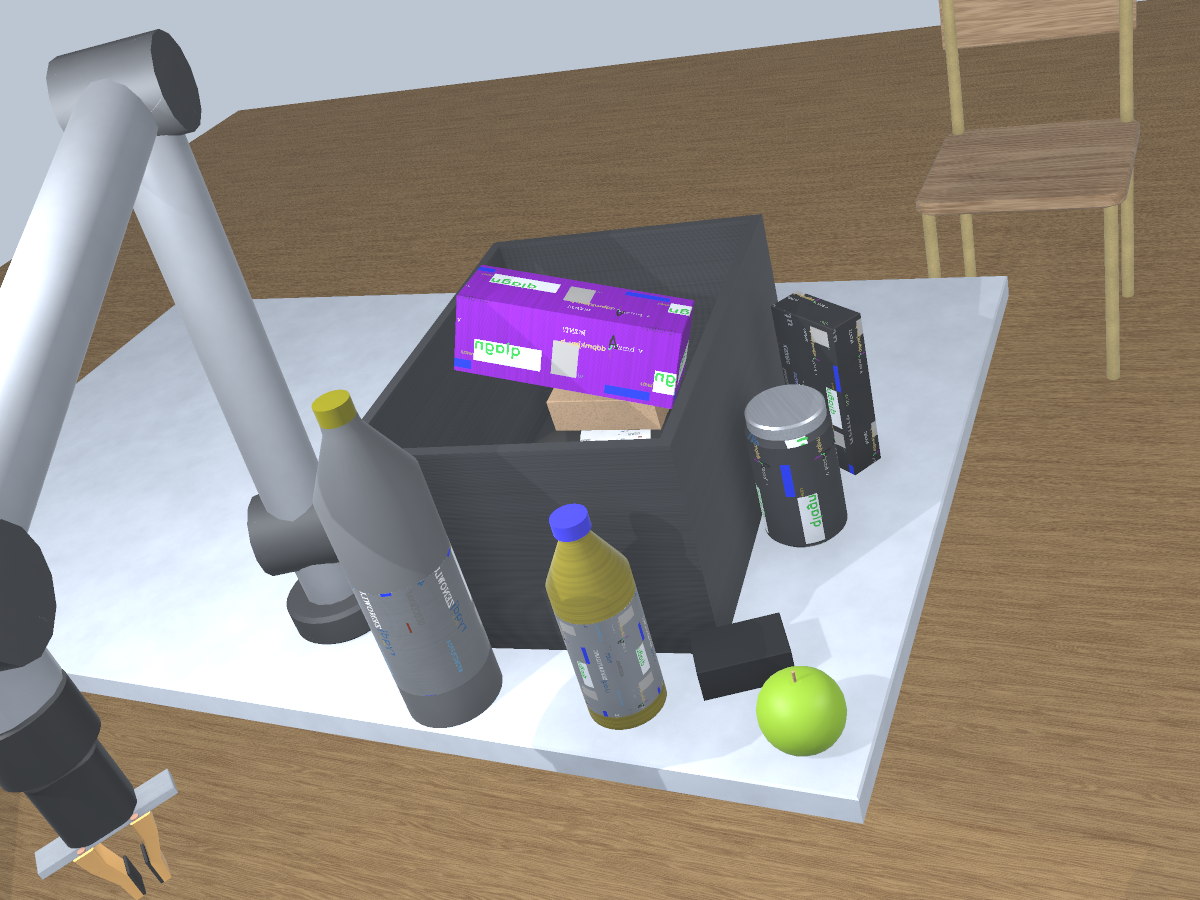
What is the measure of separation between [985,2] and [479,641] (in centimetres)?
233.4

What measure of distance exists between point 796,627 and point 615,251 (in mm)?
461

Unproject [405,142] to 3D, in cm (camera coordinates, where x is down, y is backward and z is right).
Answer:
(-141.0, -558.9, -89.2)

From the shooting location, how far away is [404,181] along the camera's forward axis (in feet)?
16.865

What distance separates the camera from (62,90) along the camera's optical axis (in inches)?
36.87

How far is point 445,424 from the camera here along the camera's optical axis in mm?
1197

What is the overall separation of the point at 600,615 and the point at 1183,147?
340.1 centimetres

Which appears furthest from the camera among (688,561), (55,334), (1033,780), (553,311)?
(1033,780)

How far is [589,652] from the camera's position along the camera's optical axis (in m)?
0.952

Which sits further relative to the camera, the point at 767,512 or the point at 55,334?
the point at 767,512

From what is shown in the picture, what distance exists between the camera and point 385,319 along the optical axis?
1.778m

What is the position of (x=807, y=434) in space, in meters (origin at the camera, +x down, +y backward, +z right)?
(-0.014, -1.064, 0.181)

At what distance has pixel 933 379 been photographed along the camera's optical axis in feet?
4.287

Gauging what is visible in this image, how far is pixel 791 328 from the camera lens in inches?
45.90

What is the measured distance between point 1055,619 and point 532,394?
129.1 cm

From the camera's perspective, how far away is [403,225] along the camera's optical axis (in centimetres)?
471.3

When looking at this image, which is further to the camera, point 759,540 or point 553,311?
point 759,540
